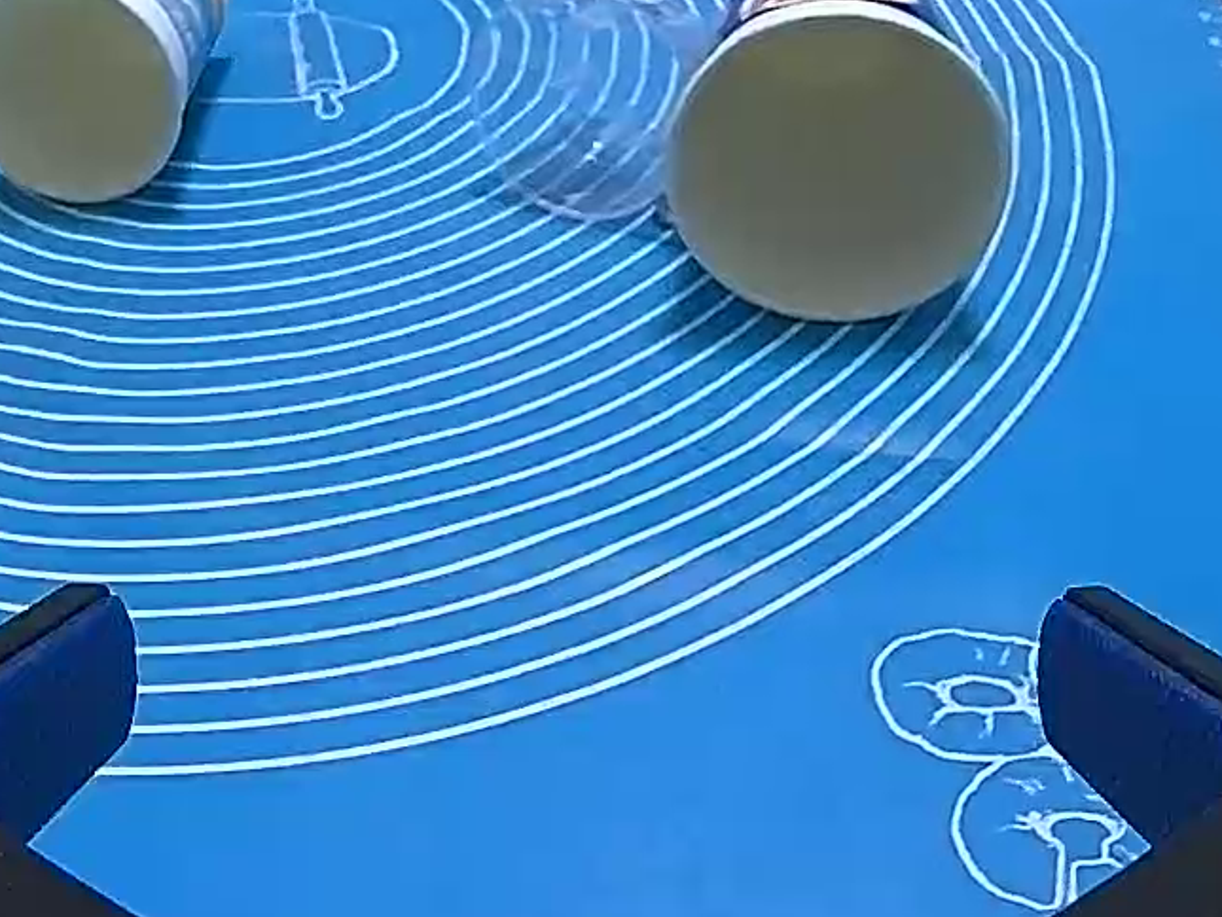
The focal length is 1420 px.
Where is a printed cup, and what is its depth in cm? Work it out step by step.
Location: (832, 120)
Edge pixels: (703, 60), (1006, 208)
Size in pixels = √((1006 - 703)² + (208 - 60)²) = 337 px
True size ≈ 7.8 cm
Distance from the camera = focal length · true size / size in pixels = 1420 · 7.8 / 337 = 32.9 cm
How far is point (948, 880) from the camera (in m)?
0.221
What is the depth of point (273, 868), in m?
0.224
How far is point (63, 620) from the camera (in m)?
0.114
